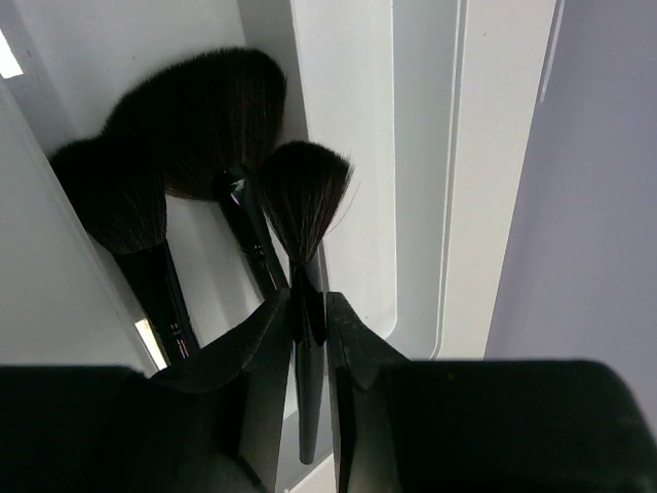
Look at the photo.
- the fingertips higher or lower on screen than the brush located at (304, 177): lower
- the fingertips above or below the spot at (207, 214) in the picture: below
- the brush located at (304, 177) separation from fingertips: 54 mm
